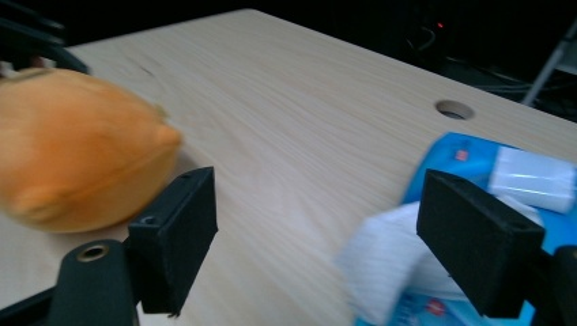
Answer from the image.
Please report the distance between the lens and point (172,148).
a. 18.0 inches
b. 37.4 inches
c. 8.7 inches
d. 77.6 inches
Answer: c
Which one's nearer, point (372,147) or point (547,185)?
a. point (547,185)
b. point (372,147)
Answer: a
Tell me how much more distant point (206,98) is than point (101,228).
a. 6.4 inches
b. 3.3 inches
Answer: a
